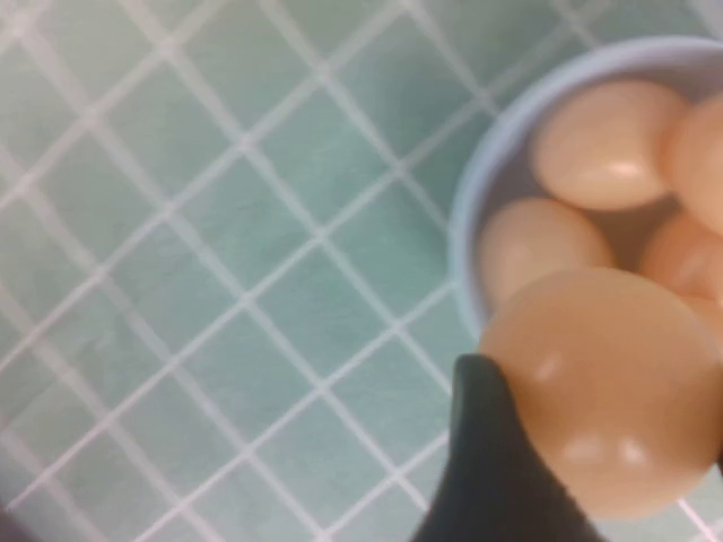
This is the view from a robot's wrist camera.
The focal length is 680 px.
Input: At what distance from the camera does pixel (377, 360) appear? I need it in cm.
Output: around 27.5 cm
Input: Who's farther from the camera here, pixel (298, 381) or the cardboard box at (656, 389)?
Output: I can't find the cardboard box in this picture.
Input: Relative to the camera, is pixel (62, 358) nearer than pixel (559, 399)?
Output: nope
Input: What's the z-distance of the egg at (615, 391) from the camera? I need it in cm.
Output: around 11.3 cm
